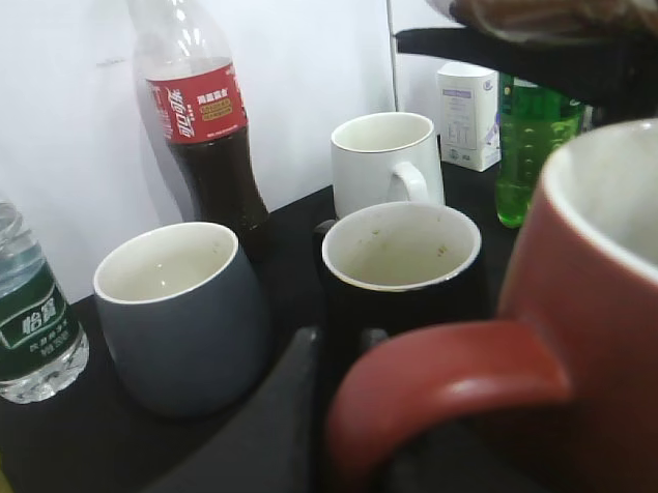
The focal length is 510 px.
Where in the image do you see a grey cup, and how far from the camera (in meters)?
(184, 310), 0.251 meters

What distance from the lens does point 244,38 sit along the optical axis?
404 millimetres

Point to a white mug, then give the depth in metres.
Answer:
[385, 157], 0.355 metres

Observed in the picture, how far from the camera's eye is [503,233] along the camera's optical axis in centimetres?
39.5

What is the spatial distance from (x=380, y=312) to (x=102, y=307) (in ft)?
0.459

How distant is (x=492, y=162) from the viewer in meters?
0.491

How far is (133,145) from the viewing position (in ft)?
1.266

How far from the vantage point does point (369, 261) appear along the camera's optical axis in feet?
0.966

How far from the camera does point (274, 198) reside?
0.472m

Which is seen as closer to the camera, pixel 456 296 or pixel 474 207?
pixel 456 296

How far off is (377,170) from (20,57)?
24.5cm

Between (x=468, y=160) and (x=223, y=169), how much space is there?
24.9 centimetres

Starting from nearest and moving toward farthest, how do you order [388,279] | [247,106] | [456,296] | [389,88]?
[456,296] → [388,279] → [247,106] → [389,88]

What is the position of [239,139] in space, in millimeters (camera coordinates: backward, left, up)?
(-363, 64, 77)

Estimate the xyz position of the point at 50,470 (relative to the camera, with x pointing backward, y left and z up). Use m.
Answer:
(-0.268, 0.143, -0.115)

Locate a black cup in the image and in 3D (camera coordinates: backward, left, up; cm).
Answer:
(401, 258), at (-29.7, -4.2, -0.7)

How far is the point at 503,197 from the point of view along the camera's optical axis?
39.3cm

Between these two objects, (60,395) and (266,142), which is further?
(266,142)

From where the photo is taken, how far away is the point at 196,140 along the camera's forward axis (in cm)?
34.6

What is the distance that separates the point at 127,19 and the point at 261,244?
0.614 ft

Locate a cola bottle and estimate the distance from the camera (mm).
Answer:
(209, 134), 345 mm
